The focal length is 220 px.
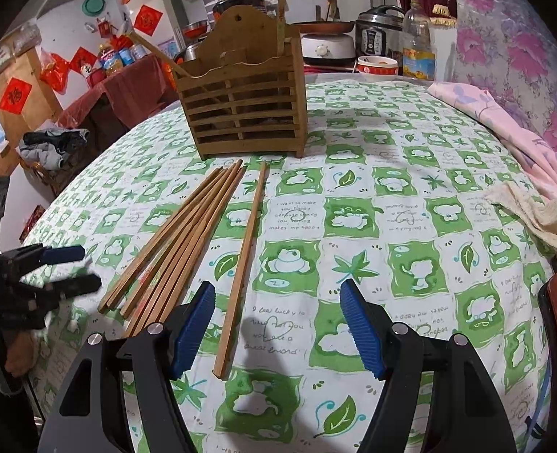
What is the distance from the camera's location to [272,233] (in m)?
0.175

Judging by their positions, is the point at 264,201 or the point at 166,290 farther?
the point at 264,201

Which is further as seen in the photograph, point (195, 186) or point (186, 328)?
point (195, 186)

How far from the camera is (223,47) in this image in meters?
0.211

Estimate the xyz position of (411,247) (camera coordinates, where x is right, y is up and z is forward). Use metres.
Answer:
(0.097, -0.015, 0.142)

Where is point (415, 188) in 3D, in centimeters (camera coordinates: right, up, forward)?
(12.9, 3.6, 18.1)

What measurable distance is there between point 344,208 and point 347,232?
26mm

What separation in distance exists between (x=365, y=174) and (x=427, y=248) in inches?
3.82

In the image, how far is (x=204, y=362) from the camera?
0.370 ft

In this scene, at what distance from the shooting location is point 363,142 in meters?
0.247

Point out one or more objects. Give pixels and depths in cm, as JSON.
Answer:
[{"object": "single chopstick", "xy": [243, 263], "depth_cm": 15.8}, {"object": "green-checked tablecloth", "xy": [405, 182], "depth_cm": 18.9}, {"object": "slatted wooden holder", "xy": [245, 113], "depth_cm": 22.4}]

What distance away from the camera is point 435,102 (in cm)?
34.4

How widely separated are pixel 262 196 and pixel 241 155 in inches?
3.62

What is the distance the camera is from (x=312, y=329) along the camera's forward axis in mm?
120

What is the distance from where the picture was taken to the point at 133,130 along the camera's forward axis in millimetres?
555

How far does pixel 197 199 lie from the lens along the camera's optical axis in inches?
8.67

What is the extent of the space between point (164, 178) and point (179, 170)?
0.024 meters

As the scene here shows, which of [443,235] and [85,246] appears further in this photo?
[85,246]
